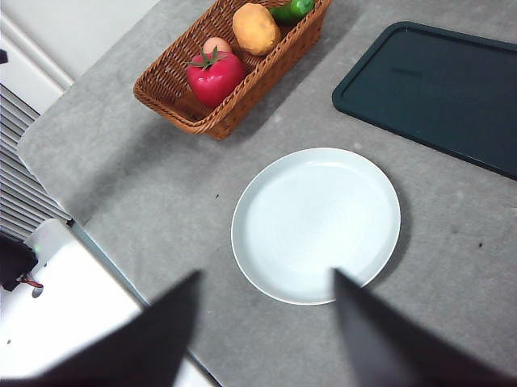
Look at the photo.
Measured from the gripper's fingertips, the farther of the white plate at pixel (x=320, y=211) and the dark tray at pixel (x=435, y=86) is the dark tray.
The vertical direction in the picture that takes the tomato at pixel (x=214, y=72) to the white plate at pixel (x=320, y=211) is down.
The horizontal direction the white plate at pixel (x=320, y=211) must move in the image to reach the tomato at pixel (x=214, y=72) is left.
